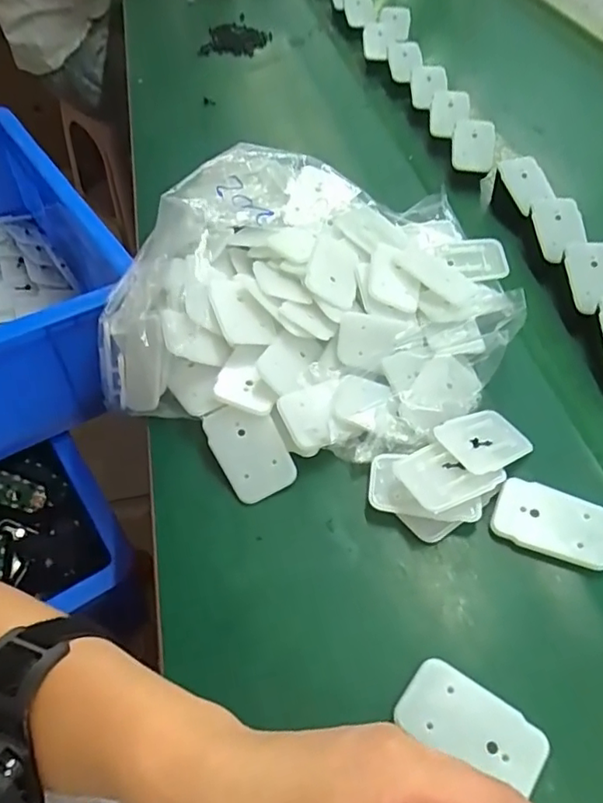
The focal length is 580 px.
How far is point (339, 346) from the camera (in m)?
0.41
